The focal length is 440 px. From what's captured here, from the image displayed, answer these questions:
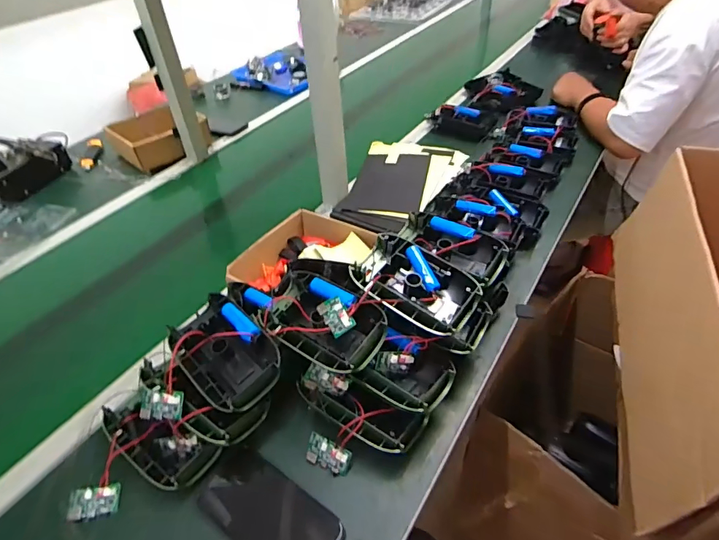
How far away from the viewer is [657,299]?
23.87 inches

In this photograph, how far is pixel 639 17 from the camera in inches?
48.41

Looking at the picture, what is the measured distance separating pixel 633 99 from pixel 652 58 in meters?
0.08

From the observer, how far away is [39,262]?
871 millimetres

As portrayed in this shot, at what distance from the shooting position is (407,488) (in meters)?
0.51

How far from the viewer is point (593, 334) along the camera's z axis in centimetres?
116.7

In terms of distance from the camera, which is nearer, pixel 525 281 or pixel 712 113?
pixel 525 281

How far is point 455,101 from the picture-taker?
1260mm

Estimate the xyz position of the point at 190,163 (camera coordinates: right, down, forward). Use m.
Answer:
(-0.427, -0.269, 1.094)

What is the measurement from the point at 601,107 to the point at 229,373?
3.311 ft

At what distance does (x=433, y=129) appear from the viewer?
43.99 inches

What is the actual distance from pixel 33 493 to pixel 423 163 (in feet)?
2.88

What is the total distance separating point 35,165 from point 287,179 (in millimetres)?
606

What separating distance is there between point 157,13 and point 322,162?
46.8 cm

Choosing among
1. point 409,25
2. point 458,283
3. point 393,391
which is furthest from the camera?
point 409,25

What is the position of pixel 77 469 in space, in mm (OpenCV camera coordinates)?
(-365, 257, 565)

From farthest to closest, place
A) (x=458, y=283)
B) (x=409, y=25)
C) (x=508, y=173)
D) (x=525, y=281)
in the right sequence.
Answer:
(x=409, y=25)
(x=508, y=173)
(x=525, y=281)
(x=458, y=283)

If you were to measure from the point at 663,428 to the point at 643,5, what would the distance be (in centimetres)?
97.0

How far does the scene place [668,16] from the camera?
89.2cm

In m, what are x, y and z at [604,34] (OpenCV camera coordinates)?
(0.686, -0.660, 1.257)

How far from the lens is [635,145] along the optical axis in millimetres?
952

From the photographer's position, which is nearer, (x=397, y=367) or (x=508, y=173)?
(x=397, y=367)

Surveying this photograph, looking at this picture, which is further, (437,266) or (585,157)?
(585,157)
